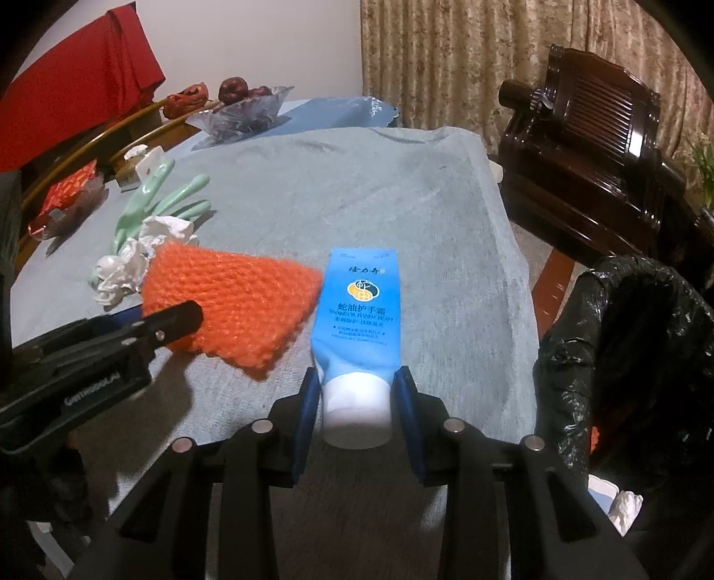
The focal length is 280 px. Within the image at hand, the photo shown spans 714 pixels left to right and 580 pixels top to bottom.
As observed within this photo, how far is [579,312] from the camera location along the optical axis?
109mm

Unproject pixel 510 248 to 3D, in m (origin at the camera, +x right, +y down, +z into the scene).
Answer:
(0.093, -0.034, 0.146)

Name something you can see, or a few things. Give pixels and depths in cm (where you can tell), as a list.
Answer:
- patterned curtain (446, 58)
- black plastic bag (624, 348)
- dark carved wooden chair (588, 134)
- blue hand-cream tube (357, 308): 13.9 cm

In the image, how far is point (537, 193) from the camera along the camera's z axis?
864 millimetres

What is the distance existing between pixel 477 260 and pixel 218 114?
55.4 centimetres

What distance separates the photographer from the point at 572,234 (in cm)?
82.4

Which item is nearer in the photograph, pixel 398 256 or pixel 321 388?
pixel 321 388

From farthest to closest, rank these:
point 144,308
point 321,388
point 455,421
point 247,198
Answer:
point 247,198
point 144,308
point 321,388
point 455,421

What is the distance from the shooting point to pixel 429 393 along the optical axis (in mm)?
118

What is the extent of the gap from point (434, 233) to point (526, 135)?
1070 millimetres

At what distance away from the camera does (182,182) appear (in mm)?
340

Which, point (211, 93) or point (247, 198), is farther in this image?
point (211, 93)

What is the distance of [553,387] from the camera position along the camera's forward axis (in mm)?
92

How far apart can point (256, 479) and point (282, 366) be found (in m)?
0.084

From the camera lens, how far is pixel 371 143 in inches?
12.17

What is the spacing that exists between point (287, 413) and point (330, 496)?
0.154 ft

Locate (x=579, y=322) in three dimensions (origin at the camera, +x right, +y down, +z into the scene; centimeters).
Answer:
(11.3, 0.9, 10.5)

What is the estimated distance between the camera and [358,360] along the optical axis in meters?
0.119
